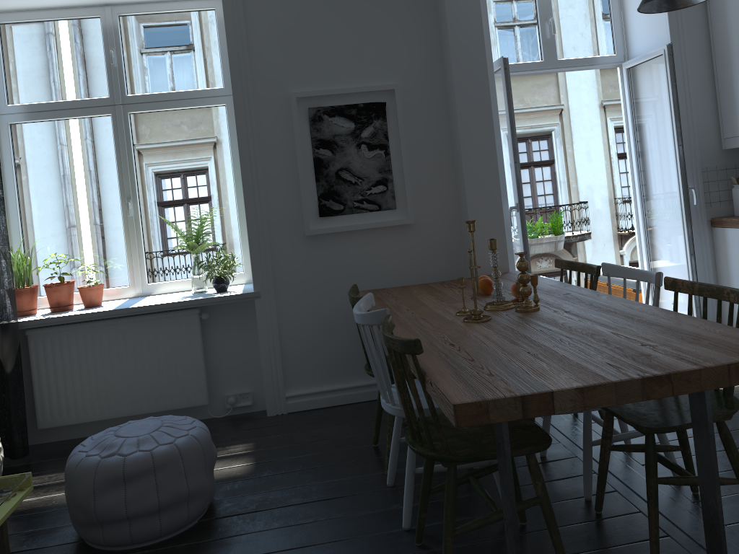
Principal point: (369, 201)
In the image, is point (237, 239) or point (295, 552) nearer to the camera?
point (295, 552)

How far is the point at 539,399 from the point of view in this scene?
1.62 metres

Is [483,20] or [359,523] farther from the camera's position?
[483,20]

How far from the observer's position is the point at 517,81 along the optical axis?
42.1 ft

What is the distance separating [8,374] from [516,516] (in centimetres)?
304

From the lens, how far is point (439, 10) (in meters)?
4.03

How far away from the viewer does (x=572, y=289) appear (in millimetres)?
3049

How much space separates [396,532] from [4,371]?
247 cm

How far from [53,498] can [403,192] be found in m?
2.48

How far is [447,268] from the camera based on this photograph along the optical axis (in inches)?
160

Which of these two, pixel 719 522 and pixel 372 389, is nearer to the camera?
pixel 719 522

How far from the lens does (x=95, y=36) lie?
4.27 m

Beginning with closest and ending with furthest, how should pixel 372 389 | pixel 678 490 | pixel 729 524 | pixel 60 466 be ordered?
pixel 729 524, pixel 678 490, pixel 60 466, pixel 372 389

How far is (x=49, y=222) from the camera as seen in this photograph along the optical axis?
13.8ft

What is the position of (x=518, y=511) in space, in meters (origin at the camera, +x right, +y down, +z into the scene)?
(0.47, 0.97, 1.99)

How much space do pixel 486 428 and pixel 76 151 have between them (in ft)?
11.0

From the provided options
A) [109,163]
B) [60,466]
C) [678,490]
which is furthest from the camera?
[109,163]

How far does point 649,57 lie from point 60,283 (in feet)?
13.6

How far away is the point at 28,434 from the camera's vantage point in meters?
3.83

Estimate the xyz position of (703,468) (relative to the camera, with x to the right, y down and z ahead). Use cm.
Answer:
(96, 77, 183)

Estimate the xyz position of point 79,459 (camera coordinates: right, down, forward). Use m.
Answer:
(-1.16, 1.03, 2.54)

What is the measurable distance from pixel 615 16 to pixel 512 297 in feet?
9.06

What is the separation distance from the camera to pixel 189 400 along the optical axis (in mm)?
3871
